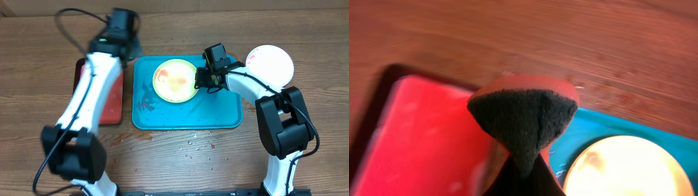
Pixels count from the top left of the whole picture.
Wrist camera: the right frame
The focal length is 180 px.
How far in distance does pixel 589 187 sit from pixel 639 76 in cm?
20.3

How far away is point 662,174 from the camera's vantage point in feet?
0.886

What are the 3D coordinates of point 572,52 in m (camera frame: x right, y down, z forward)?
(0.083, -0.078, 0.304)

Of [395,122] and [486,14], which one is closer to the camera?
[395,122]

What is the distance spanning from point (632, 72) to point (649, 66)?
33mm

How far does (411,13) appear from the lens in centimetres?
30.7

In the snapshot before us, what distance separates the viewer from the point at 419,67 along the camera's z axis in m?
0.292

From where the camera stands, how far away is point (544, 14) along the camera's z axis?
12.37 inches

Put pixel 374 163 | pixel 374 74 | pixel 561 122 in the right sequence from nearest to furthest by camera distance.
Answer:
pixel 561 122 < pixel 374 163 < pixel 374 74

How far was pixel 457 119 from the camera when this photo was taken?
27.5cm

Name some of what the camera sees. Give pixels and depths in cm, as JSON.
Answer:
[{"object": "sponge", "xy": [523, 117], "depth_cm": 7.0}]

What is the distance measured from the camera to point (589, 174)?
0.270 m

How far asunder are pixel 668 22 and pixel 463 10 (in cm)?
37.0

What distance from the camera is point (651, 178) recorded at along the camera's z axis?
0.268 metres

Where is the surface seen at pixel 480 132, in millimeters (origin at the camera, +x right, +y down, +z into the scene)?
(-68, 53, 273)

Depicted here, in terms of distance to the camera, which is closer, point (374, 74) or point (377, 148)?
point (377, 148)

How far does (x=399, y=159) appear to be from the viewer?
0.264 m

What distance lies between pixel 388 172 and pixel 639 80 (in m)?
0.425
